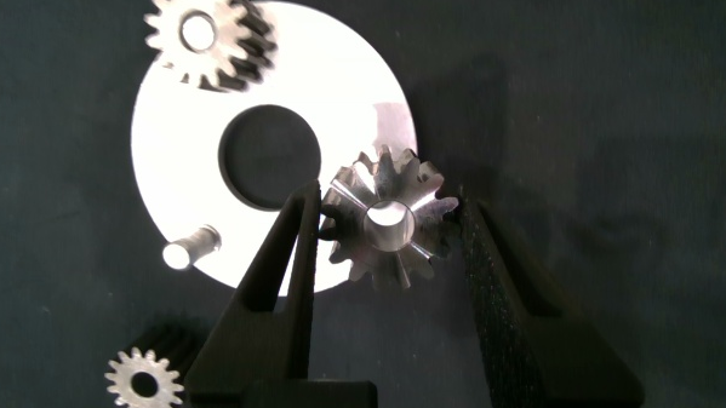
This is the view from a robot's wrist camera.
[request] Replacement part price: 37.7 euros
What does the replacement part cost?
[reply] The replacement part costs 37.7 euros.
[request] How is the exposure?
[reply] The pale disc looks overexposed against a dark background.
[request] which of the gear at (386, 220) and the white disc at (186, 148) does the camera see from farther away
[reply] the white disc
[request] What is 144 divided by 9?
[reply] 16
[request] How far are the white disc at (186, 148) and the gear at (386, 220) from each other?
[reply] 11.3cm
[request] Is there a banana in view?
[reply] No, there is no banana in view.
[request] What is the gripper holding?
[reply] It has a shiny metal gear between its jaws.
